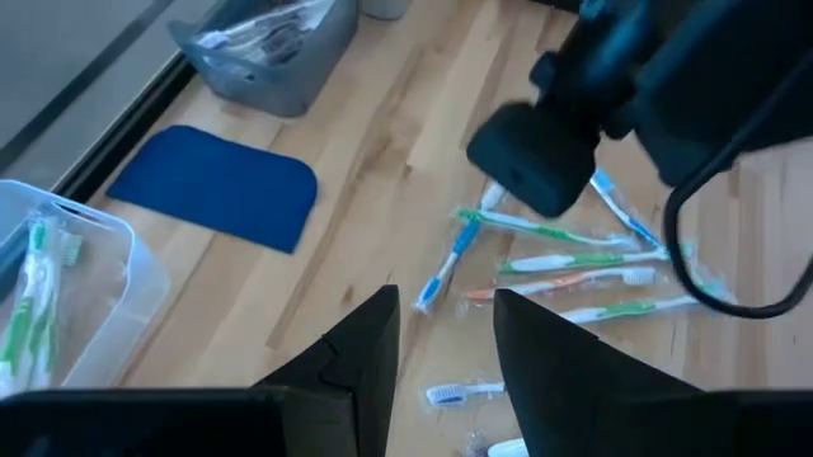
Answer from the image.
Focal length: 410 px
**Question:** If I poke the grey plastic bin at (277, 89) on its right side, will it slide toward the centre of the photo?
1. no 2. yes
**Answer:** 1

**Question:** Nudging the grey plastic bin at (277, 89) so it sits further from the image's vertical centre line means moving it which way, right or left?
1. right 2. left
**Answer:** 2

